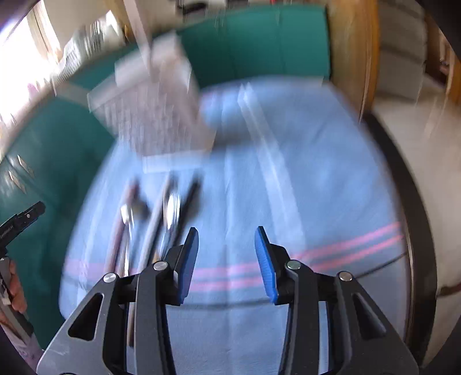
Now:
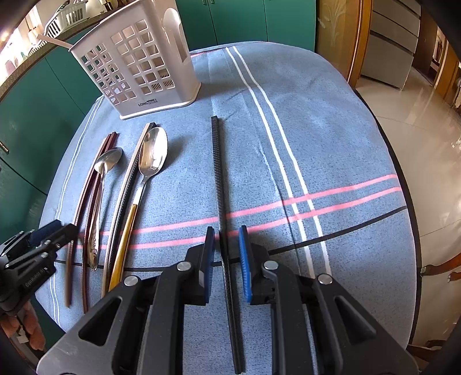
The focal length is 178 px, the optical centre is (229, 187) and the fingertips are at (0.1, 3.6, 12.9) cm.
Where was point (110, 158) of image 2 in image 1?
[135, 204]
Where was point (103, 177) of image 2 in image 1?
[130, 222]
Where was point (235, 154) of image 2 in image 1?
[245, 210]
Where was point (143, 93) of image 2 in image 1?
[161, 142]
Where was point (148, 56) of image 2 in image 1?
[163, 109]
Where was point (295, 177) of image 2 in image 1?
[297, 235]
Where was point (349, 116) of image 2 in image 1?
[354, 166]
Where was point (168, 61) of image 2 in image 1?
[181, 117]
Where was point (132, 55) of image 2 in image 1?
[149, 107]
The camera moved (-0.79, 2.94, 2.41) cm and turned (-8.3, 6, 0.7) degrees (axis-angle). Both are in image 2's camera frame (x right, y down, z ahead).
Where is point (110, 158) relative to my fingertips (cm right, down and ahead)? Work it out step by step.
Same point in image 1: (135, 204)
Lens distortion: too large to triangulate
Depth by eye ≈ 18.1 cm
Right of the camera ≈ -14.6 cm
Down from the camera ≈ -3.6 cm
Offset = (right, down, depth) - fingertips = (-14.6, -3.6, 18.1) - (0.1, 3.6, 12.9) = (-14.7, -7.2, 5.2) cm
Would the fingertips close on that exact spot? no
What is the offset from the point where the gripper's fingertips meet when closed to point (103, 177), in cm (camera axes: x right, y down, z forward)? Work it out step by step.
Same point in image 1: (130, 222)
Lens distortion: too large to triangulate
Depth by eye ≈ 17.0 cm
Right of the camera ≈ -14.8 cm
Down from the camera ≈ -1.1 cm
Offset = (right, down, depth) - fingertips = (-14.8, -1.1, 17.0) - (0.1, 3.6, 12.9) = (-14.9, -4.7, 4.1) cm
Would the fingertips close on that exact spot? no
